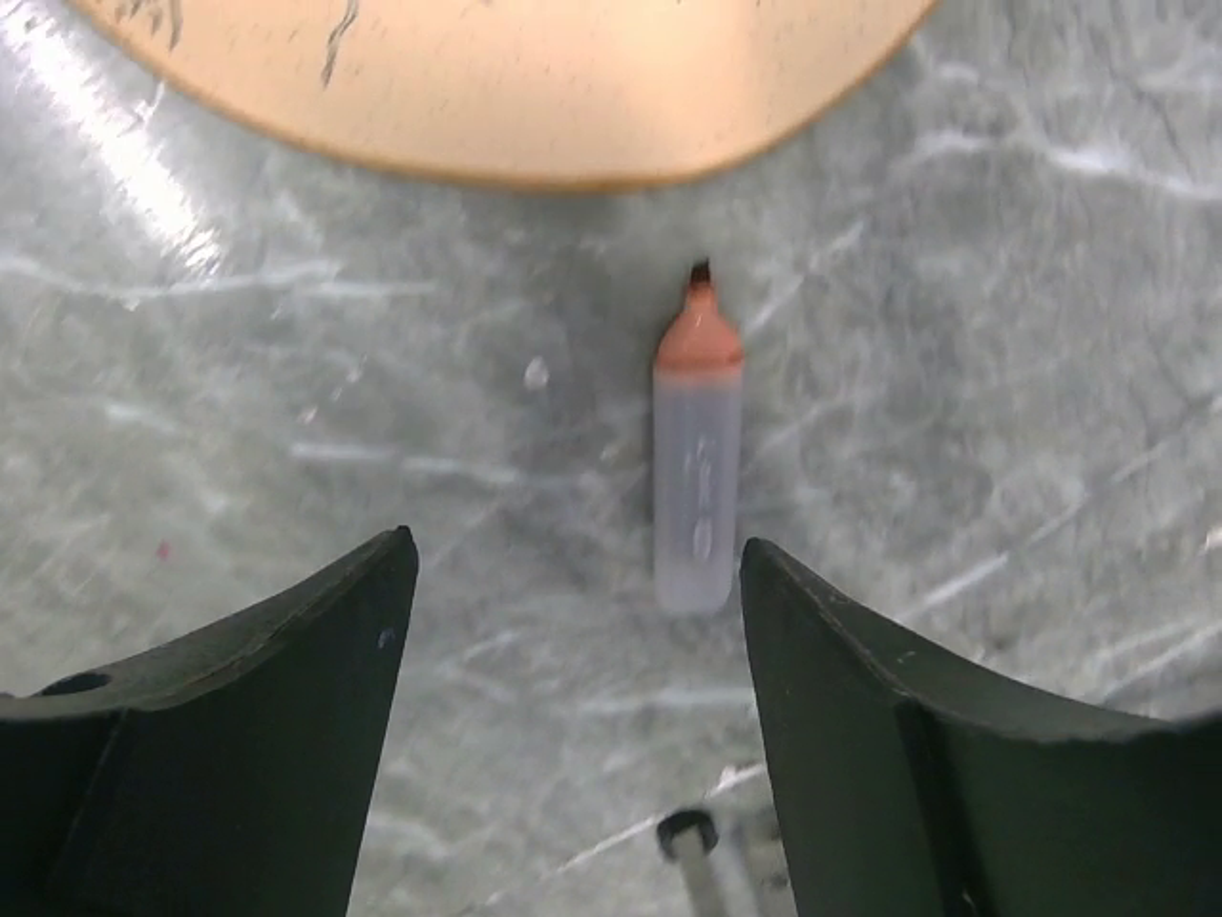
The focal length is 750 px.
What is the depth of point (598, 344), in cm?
19.6
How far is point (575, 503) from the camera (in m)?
0.216
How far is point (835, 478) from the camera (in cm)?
22.7
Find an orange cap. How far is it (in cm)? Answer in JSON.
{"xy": [701, 342], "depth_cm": 18.8}
